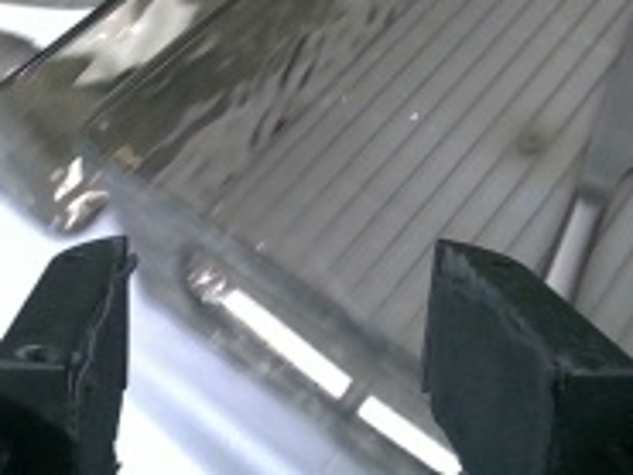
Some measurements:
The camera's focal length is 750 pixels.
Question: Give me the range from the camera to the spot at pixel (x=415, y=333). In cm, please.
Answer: 23.4 cm

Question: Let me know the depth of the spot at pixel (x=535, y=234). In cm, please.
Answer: 25.4 cm

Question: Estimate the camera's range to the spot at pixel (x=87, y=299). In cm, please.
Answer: 8.1 cm

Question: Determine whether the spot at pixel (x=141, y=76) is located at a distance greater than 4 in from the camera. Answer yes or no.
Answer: yes

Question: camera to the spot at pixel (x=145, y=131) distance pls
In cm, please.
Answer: 20.1 cm

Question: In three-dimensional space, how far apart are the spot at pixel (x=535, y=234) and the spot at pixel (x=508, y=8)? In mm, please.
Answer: 108 mm

